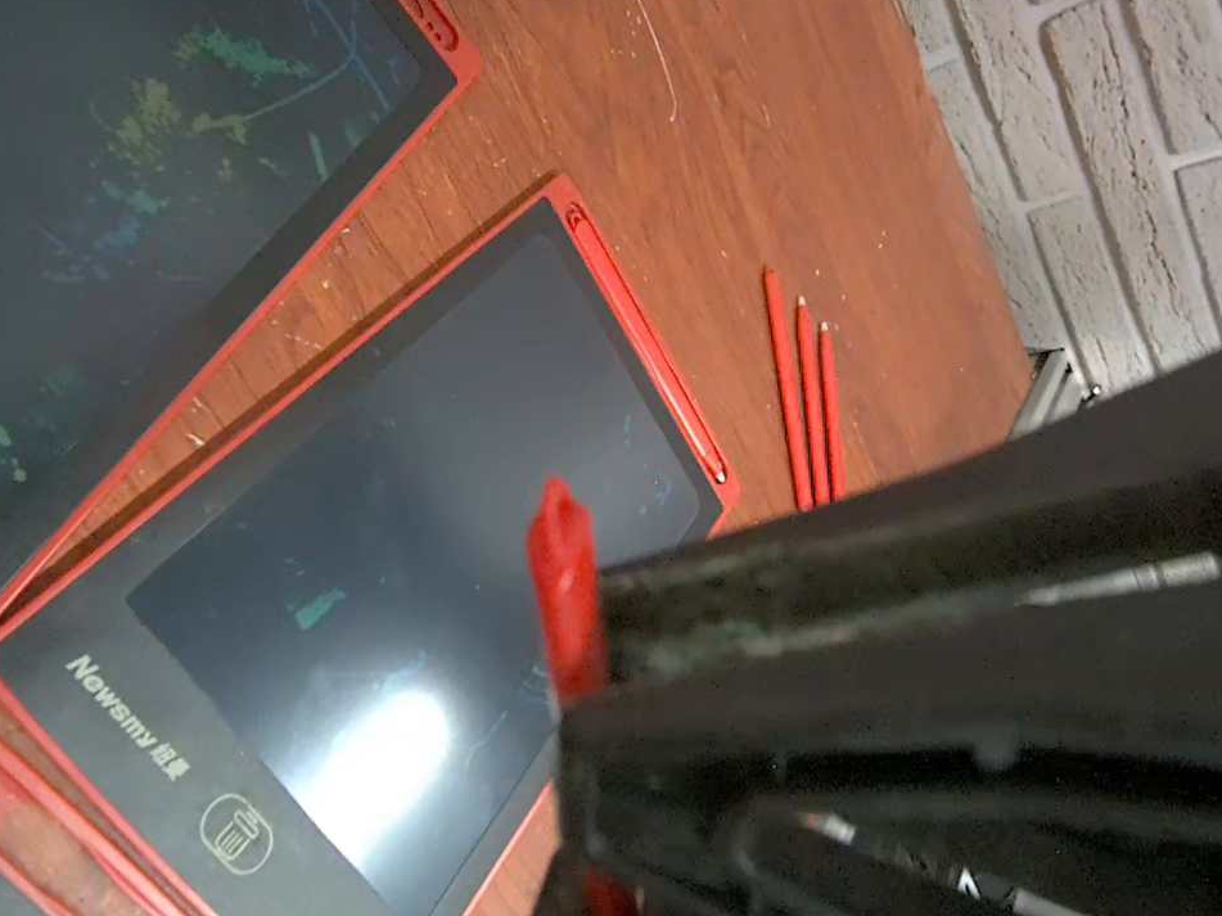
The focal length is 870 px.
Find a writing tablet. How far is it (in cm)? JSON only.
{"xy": [279, 675], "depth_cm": 22.5}
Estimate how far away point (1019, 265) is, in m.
0.620
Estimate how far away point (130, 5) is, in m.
0.222
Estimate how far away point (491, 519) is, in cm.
27.6
